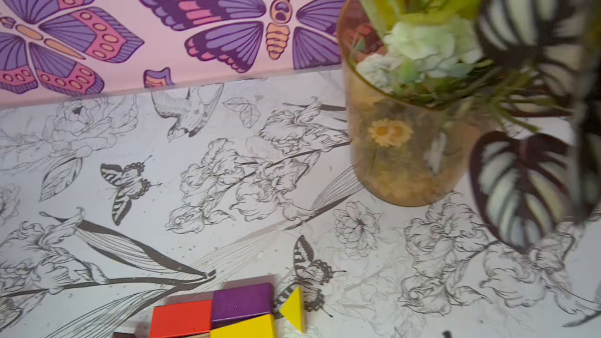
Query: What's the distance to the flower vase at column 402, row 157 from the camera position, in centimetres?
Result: 26.9
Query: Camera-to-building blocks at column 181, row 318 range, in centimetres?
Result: 29.2
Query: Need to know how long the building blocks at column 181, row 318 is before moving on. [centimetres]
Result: 6.1
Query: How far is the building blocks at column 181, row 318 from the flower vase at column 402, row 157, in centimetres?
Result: 26.4
